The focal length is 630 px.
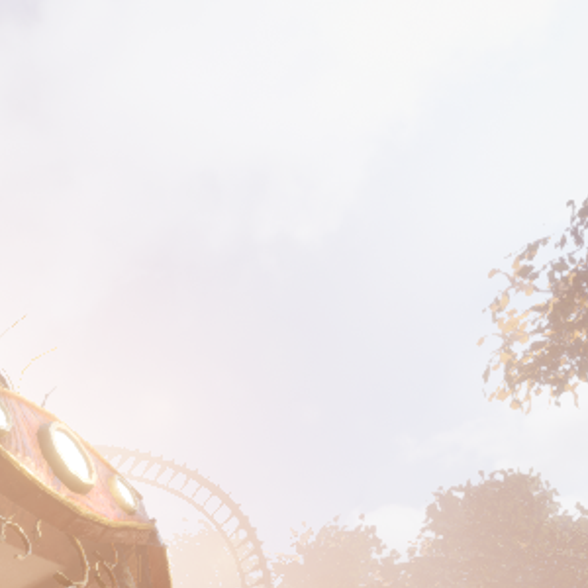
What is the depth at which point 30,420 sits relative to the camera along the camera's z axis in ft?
9.43

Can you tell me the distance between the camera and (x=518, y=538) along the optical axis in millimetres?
70218

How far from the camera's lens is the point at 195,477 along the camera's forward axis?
35856 millimetres

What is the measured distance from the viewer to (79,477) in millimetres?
2814

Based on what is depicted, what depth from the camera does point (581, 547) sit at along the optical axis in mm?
71274

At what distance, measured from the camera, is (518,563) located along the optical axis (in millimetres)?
78647

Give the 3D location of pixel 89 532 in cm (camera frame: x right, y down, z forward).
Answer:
(-103, 120, 288)

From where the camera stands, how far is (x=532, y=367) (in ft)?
145

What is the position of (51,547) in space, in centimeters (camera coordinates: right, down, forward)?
(-138, 146, 323)

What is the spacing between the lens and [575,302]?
41.5 meters

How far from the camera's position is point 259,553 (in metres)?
32.7

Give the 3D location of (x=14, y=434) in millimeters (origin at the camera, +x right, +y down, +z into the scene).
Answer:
(-1268, 639, 2620)
